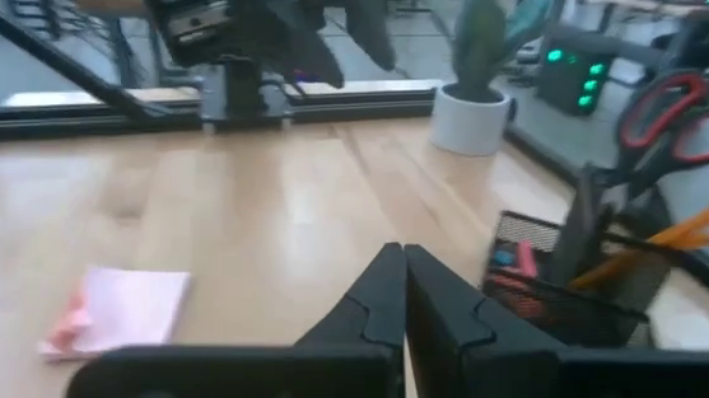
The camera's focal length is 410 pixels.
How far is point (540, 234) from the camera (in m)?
0.37
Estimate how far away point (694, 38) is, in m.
2.62
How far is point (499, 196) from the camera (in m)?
0.47
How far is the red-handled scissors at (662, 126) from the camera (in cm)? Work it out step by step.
Physical span ≈ 6.6 cm
Edges: (645, 88), (681, 170)
Span in pixels = sqrt((681 - 645)^2 + (170 - 88)^2) = 90 px
Depth = focal length * physical span / span in pixels = 410 * 6.6 / 90 = 30.1 cm
